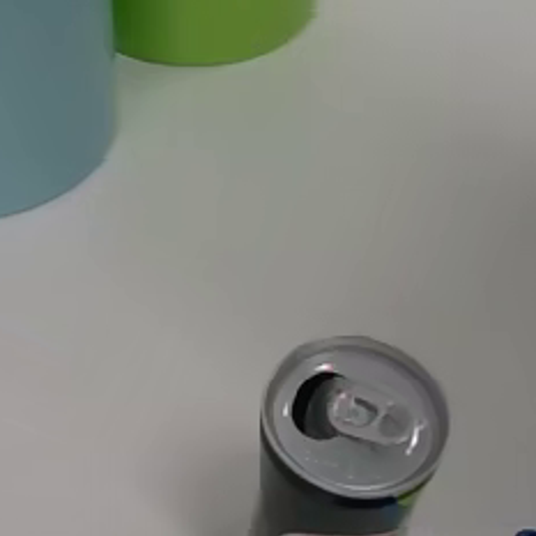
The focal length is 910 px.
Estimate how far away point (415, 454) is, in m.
0.245
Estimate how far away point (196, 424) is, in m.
0.369
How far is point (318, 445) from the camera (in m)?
0.247
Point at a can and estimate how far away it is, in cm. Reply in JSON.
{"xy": [346, 447], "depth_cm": 24.7}
